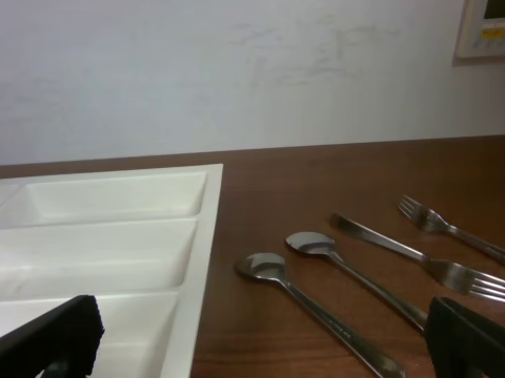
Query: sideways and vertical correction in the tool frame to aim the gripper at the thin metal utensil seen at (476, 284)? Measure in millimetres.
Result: Right 200 mm, down 140 mm
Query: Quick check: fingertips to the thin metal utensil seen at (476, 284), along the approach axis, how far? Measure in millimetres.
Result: Roughly 178 mm
